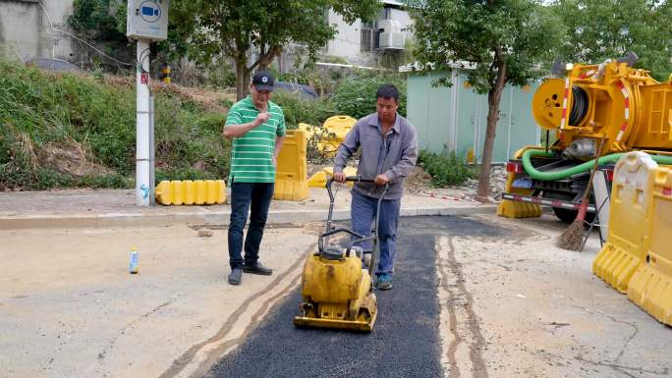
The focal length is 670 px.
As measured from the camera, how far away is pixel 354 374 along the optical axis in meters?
4.10

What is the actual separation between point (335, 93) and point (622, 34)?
10.5 meters

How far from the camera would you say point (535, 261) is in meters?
8.07

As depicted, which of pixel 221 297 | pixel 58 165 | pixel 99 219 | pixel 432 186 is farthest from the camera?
pixel 432 186

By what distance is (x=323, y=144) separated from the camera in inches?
679

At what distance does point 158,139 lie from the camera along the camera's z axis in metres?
14.9

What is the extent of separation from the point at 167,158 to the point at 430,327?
34.8 feet

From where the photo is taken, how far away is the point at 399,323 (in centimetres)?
519

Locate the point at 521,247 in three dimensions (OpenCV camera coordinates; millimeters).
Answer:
(2508, 798, 9102)

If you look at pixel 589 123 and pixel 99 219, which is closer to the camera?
pixel 99 219

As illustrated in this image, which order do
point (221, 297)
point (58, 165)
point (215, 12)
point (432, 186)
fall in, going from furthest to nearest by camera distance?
point (432, 186)
point (58, 165)
point (215, 12)
point (221, 297)

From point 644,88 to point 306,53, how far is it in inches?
262

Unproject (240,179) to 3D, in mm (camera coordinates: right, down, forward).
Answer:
(-892, -91, 6258)

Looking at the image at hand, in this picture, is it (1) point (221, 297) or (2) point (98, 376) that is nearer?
(2) point (98, 376)

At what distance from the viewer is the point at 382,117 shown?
5.84 meters

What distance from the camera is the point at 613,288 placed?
6.73m

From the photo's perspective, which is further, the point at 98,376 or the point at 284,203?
the point at 284,203

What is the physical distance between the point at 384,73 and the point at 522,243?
19581 millimetres

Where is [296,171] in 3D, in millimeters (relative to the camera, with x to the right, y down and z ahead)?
(-713, -317, 12039)

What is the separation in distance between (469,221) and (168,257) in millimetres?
5920

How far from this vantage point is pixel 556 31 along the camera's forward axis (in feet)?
42.5

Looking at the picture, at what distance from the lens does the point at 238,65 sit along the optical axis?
11.8 m

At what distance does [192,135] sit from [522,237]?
28.1ft
